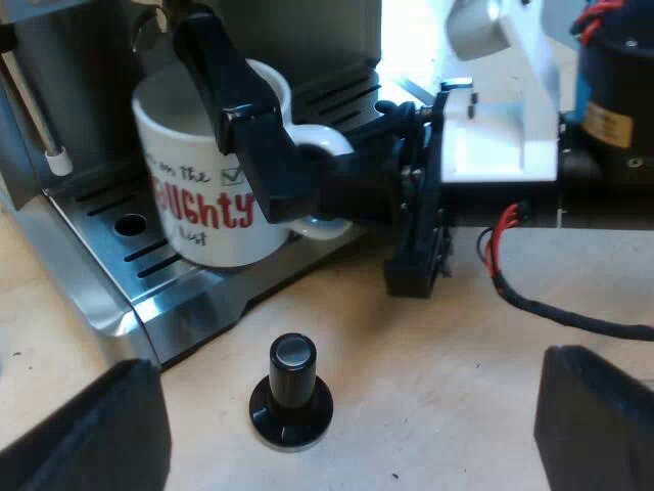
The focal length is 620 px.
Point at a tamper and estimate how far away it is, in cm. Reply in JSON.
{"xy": [291, 394], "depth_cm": 33.7}
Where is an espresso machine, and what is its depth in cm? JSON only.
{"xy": [61, 123], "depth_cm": 37.4}
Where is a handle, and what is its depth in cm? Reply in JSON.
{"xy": [327, 138], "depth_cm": 32.5}
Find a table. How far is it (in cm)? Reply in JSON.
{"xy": [439, 378], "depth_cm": 39.8}
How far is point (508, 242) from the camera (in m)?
0.483
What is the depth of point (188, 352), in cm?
39.8
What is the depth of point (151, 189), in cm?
41.2
